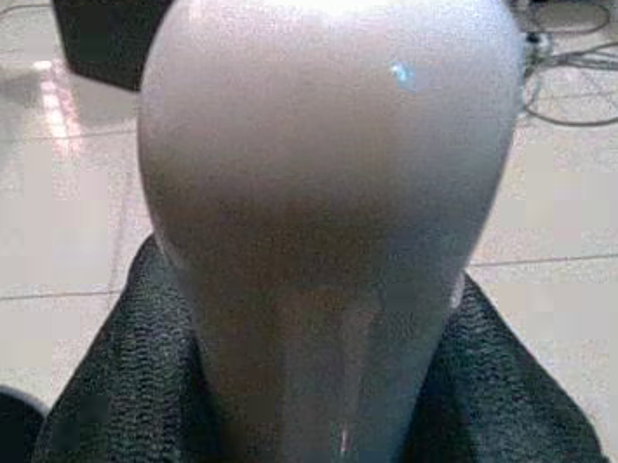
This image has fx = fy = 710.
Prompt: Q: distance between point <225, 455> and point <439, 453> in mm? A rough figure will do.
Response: About 19 millimeters

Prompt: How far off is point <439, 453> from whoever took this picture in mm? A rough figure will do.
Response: About 65 millimeters

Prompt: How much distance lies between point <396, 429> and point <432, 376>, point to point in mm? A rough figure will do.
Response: About 8 millimeters

